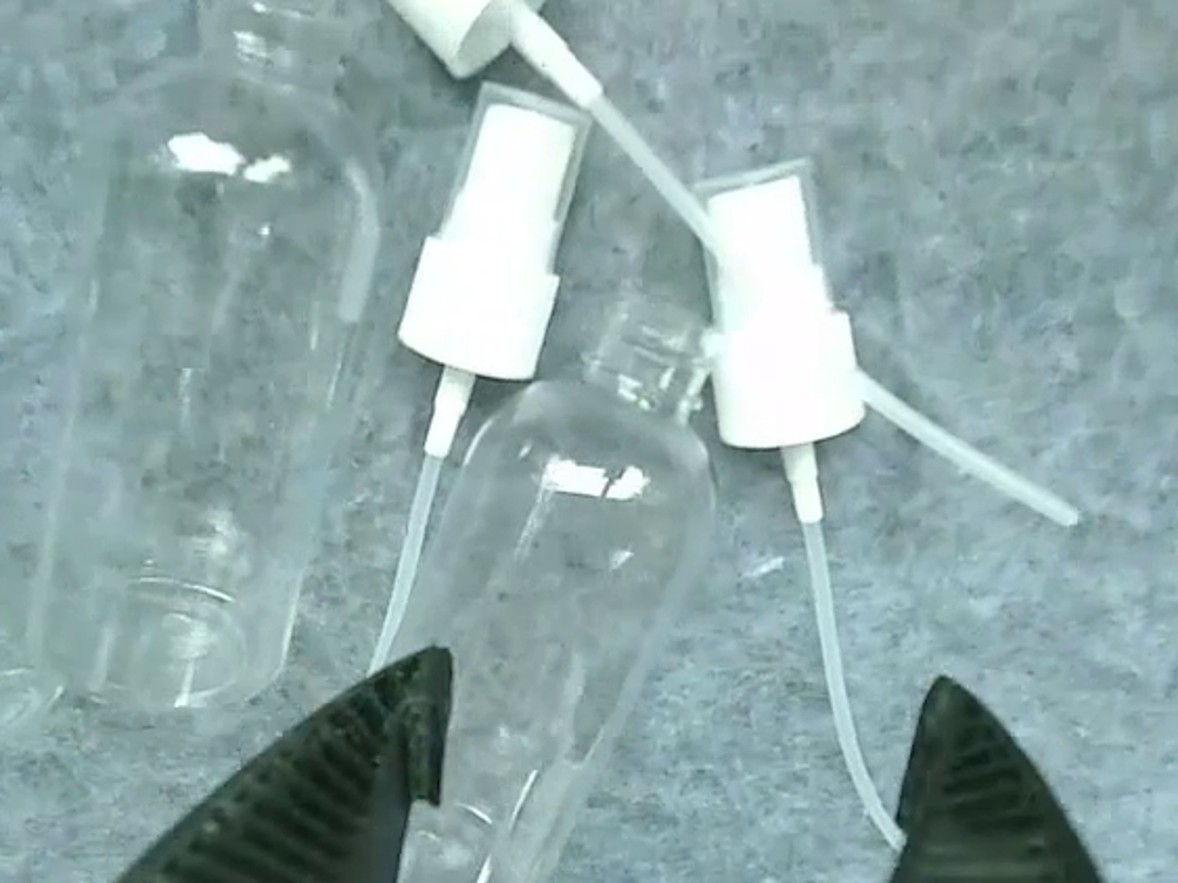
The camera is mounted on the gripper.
Q1. The bottle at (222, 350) is fixed in place; which horizontal direction should the white cap at (785, 371) be shifted to reach it?
A1. left

Q2. The thin white tube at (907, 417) stays put; if you carried the bottle there, would you move it right or left across the image?
A2. right

Q3. Assess: is the white cap at (785, 371) narrow enough for a finger spread of 3.5 cm?
A3. yes

